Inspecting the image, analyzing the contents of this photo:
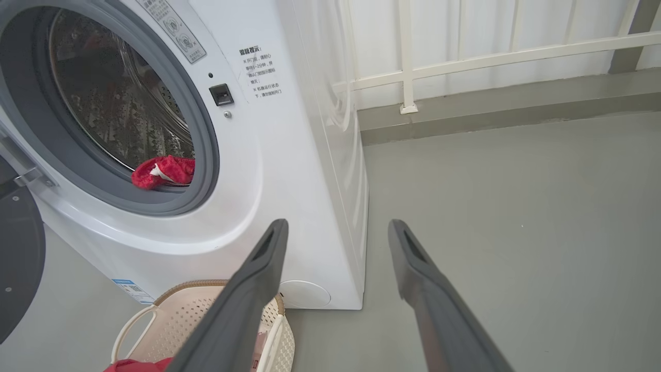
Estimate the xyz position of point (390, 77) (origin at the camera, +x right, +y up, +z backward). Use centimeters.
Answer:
(26.0, 56.8, -108.7)

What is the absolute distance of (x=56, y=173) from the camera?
0.419 meters

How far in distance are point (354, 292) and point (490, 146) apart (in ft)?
2.594

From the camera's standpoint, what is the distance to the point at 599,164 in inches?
27.97

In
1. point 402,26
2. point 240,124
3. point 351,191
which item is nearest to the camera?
point 240,124

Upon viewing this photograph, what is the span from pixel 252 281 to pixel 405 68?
1.189 meters

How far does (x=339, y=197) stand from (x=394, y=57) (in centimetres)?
95.7

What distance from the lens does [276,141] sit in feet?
0.971

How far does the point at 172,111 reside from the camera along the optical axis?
2.292ft

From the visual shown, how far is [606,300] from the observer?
1.437ft

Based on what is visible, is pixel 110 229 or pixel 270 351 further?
pixel 110 229

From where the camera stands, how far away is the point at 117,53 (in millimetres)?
588

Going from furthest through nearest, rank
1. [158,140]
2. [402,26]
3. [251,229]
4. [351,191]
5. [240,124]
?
[402,26], [158,140], [351,191], [251,229], [240,124]

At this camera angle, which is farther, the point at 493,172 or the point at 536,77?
the point at 536,77

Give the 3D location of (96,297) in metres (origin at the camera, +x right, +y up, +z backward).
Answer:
(-0.749, -0.284, -0.786)

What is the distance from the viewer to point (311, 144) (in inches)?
11.52

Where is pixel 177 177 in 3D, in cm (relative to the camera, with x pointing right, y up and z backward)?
(-28.3, 5.8, -46.7)

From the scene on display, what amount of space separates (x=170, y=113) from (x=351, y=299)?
0.690 m

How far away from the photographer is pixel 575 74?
3.429ft

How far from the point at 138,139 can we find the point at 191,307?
45.1 centimetres

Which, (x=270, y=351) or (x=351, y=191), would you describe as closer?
(x=270, y=351)

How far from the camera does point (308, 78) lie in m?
0.285

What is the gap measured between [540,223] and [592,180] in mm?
243
